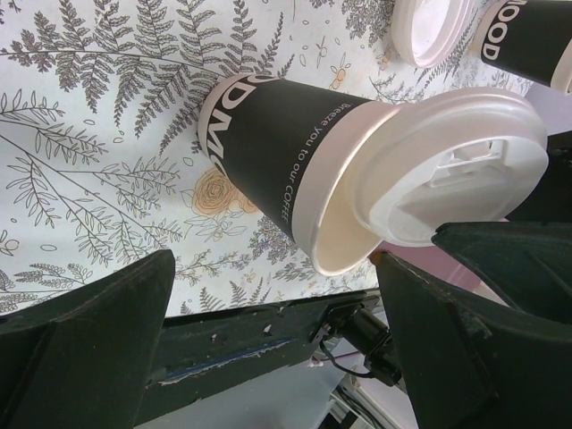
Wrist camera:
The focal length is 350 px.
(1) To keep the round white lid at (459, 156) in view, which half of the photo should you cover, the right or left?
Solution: left
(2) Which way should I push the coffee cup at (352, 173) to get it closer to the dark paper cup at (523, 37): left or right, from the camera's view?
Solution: right
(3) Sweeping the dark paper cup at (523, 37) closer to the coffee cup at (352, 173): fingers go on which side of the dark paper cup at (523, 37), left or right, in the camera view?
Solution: right
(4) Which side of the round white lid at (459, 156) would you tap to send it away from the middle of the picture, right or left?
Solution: left
